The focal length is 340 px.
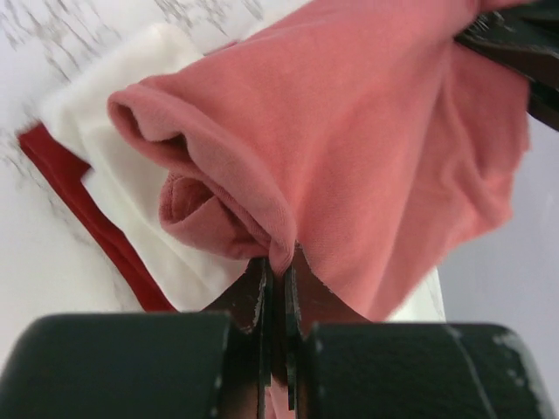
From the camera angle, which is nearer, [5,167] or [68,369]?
[68,369]

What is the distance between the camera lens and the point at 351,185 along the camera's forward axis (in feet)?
0.51

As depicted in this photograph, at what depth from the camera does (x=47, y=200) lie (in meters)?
0.20

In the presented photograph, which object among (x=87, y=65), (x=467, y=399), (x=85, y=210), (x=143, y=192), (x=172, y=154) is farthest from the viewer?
(x=87, y=65)

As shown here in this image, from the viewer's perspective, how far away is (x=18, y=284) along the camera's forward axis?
18.3cm

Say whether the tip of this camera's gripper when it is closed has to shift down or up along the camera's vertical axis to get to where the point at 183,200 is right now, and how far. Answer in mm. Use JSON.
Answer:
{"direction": "up", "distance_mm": 23}

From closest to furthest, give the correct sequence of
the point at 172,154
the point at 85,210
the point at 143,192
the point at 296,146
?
the point at 172,154
the point at 296,146
the point at 143,192
the point at 85,210

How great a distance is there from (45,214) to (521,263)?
1.817 ft

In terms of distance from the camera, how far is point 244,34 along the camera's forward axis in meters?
0.32

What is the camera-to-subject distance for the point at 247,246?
12.7 centimetres

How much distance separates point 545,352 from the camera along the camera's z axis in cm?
46.3

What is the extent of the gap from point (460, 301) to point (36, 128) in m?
0.58

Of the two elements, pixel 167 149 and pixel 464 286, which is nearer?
pixel 167 149

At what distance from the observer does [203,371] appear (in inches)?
1.20

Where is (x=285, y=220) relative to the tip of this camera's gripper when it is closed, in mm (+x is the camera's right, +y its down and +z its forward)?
(2, -15, -36)

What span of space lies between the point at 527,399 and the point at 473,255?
22.21 inches

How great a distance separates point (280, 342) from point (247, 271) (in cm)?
2.4

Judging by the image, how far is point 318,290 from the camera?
0.305 feet

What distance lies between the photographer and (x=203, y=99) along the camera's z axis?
11.6cm

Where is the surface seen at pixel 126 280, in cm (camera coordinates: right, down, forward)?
(-10.2, 4.5, 21.9)

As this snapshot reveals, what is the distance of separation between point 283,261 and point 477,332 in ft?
0.28

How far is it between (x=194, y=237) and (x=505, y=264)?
0.51 metres

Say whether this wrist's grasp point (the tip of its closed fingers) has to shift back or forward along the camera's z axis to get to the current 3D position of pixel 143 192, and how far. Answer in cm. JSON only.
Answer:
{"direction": "forward", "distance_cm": 2.2}

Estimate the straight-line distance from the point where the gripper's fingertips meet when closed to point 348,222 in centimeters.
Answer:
3.4

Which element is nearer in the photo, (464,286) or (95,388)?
(95,388)

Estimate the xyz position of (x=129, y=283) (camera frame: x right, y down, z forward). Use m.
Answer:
(-0.098, 0.046, 0.217)

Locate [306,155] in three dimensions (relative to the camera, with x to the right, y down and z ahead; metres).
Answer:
(0.009, -0.023, 0.143)
